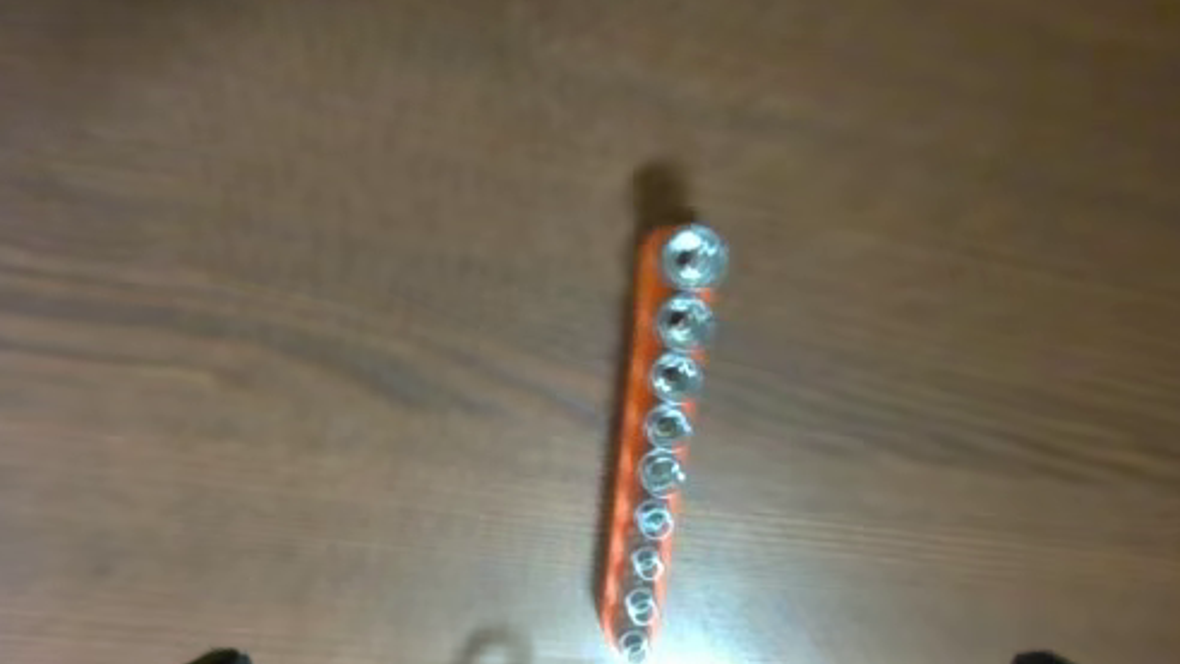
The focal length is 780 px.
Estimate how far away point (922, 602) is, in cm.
25.8
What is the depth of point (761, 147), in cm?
21.7
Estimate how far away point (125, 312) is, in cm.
19.3
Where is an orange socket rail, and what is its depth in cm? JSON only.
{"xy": [684, 252], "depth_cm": 20.6}
